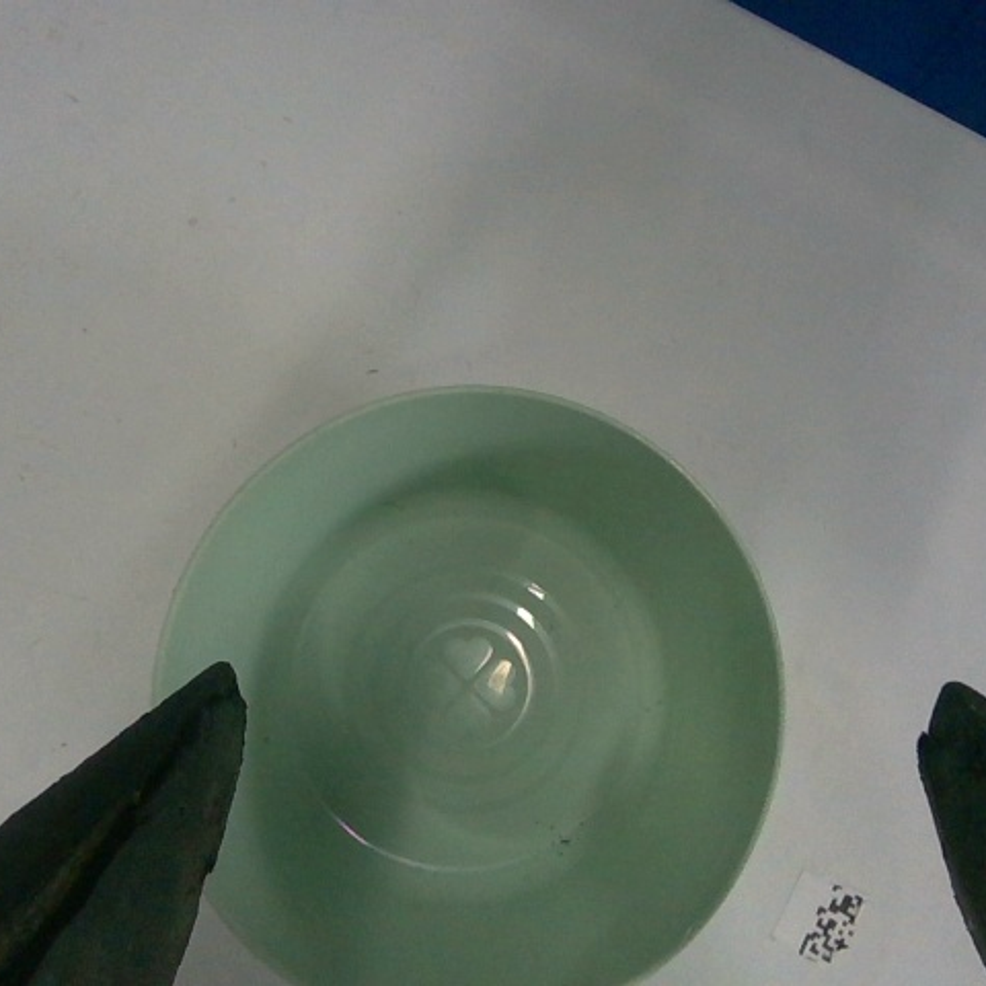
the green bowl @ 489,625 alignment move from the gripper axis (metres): 0.014 to the left, 0.053 down
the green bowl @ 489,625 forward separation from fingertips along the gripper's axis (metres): 0.084
